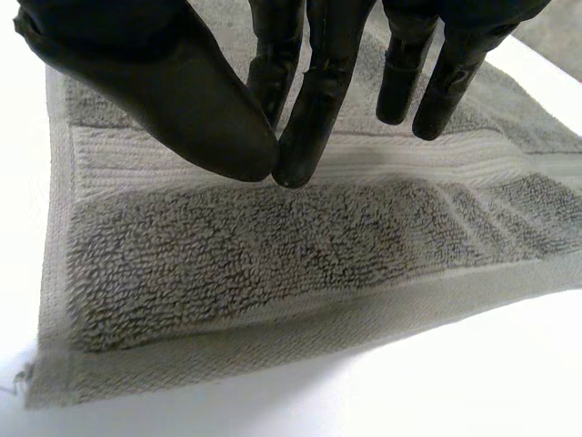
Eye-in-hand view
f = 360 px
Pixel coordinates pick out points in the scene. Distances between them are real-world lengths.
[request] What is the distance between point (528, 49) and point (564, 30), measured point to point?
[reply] 4.8cm
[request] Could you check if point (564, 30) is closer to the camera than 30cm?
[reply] No
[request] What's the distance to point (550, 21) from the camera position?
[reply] 56.8cm
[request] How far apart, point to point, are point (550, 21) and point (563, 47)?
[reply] 4.8cm
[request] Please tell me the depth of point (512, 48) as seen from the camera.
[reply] 55.0cm
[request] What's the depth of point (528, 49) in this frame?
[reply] 58.5cm
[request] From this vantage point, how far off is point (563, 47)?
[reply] 56.2cm
